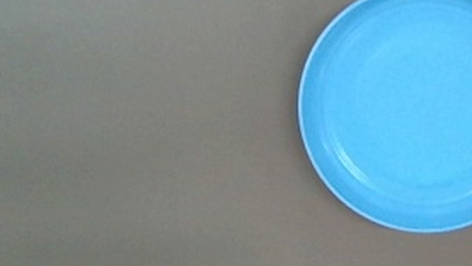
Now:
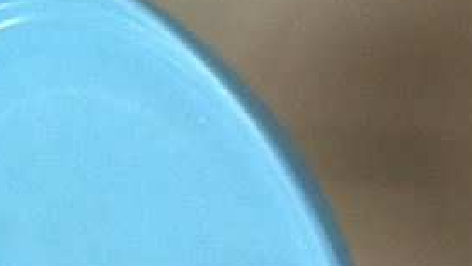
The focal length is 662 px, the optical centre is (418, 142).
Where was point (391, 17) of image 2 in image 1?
out of view
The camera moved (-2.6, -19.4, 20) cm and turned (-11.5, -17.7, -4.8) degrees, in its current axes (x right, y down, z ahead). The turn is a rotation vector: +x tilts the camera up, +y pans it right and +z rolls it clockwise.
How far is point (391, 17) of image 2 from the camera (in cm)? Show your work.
In image 1: out of view, so can't triangulate
Depth by eye ≈ 31.1 cm
